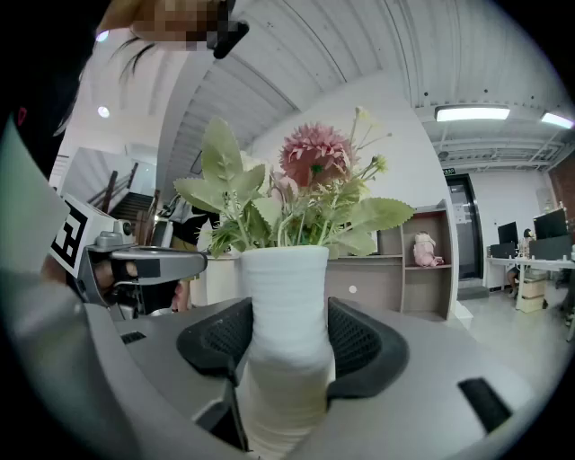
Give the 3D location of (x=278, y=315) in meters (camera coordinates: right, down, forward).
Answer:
(-0.006, 0.050, 0.070)

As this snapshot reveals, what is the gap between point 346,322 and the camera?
64 millimetres

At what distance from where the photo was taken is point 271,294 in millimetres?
69

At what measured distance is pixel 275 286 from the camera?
6.8 centimetres

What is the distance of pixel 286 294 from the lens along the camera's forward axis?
6.9cm

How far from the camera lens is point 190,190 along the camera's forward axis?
0.280 feet

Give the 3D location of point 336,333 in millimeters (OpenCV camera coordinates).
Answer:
(30, 67, 71)

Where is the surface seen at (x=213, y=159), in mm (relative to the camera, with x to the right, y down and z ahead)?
(-52, -48, 80)

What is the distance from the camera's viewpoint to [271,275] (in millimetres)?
68

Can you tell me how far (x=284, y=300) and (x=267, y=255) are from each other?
2.7 cm

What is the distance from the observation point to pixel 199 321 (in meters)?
0.049

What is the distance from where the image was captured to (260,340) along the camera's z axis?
0.231 ft

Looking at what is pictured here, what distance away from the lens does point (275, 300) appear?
69 millimetres
